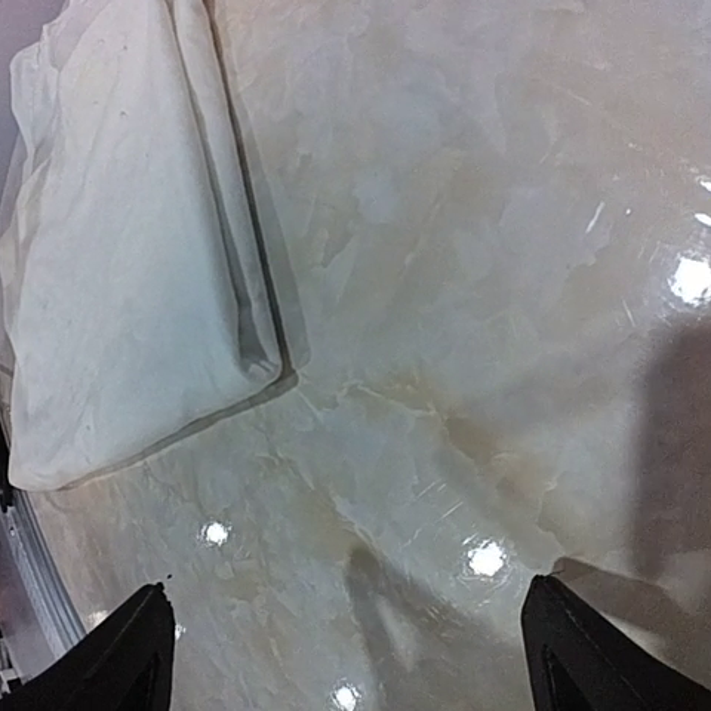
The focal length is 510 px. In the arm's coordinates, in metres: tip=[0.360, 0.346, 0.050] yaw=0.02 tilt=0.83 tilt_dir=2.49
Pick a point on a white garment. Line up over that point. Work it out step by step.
White garment: at (141, 332)
Spot straight below the gripper: (448, 556)
Offset right in the picture ≈ -0.124 m
Offset up in the picture ≈ 0.068 m
Picture right, in the arm's axes = (cos(yaw), sin(yaw)) = (cos(0.02), sin(0.02)) = (1.000, 0.020)
Picture up, in the arm's axes = (-sin(yaw), cos(yaw)) = (-0.020, 1.000)
Move = offset right × picture right + offset up × picture up = -0.124 × (1.000, 0.020) + 0.068 × (-0.020, 1.000) = (-0.125, 0.066) m
New position = tip + move = (0.360, 0.346) + (-0.125, 0.066) = (0.235, 0.412) m
Distance to move = √((-0.125)² + 0.066²) = 0.141 m
Lined up to begin with (within 0.02 m)? 0.141 ≥ 0.02, so no
